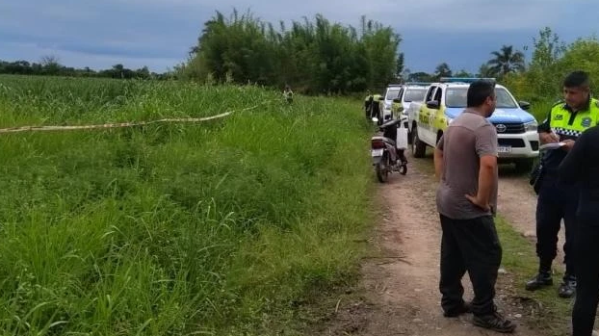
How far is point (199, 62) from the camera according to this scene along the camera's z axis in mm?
34731

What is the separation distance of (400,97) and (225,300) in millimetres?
15422

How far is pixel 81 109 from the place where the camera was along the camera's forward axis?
10.4 meters

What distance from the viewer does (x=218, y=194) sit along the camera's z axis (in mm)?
6483

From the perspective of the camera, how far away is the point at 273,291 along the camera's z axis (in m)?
4.97

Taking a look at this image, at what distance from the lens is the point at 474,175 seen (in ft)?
14.1

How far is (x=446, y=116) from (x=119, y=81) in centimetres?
831

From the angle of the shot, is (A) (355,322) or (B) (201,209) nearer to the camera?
(A) (355,322)

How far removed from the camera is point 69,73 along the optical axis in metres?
21.5

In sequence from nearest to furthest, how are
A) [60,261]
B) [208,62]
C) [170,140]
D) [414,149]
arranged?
[60,261] < [170,140] < [414,149] < [208,62]

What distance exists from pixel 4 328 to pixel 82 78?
14813mm

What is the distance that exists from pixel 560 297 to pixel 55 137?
6033 millimetres

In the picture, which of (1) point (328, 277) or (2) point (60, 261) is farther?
(1) point (328, 277)

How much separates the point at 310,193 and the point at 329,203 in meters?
0.38

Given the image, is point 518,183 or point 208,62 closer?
point 518,183

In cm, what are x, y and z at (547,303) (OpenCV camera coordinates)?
(202, 110, 489)

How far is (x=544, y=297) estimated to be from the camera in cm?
505

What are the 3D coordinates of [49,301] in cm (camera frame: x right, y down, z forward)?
(-147, 79, 372)

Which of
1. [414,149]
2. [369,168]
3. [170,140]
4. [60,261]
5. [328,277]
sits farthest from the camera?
[414,149]

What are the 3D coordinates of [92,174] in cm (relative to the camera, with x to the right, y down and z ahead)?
(-212, 7, 642)

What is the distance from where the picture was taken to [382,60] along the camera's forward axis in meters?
36.9

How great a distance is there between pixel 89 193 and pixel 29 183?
55 centimetres

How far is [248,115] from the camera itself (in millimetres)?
12268
